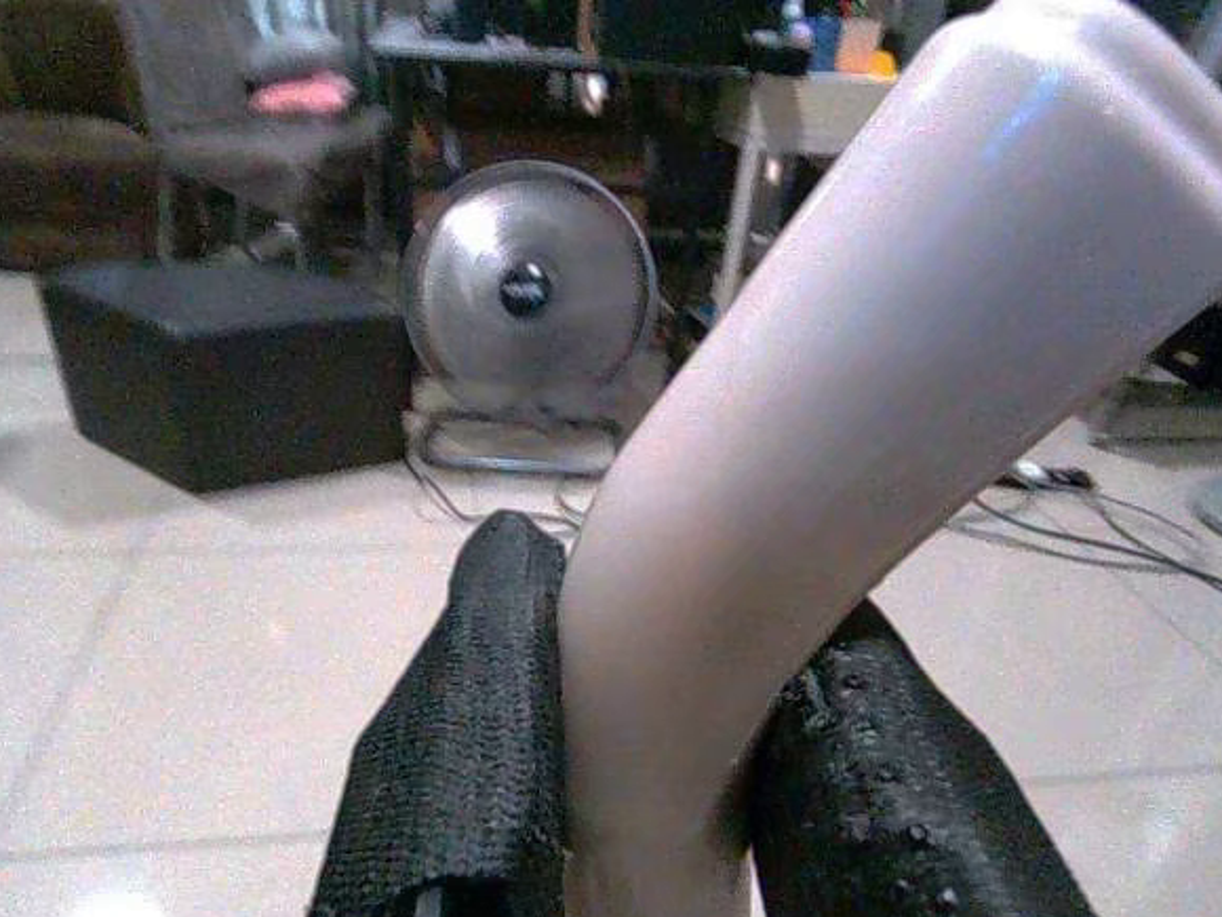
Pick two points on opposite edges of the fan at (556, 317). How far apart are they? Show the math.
Physical size ≈ 40.5 cm
Edges: (405, 317), (654, 317)
Apparent size = 654 − 405 = 249 px
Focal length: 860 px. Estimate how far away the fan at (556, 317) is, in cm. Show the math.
Depth = focal length × physical size ÷ apparent size = 860 × 40.5 ÷ 249 = 139.9 cm
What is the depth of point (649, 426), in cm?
7.0
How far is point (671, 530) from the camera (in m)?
0.065
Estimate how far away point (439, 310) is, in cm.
138.1
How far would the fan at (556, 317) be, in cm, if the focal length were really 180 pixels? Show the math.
Depth = focal length × physical size ÷ apparent size = 180 × 40.5 ÷ 249 = 29.3 cm
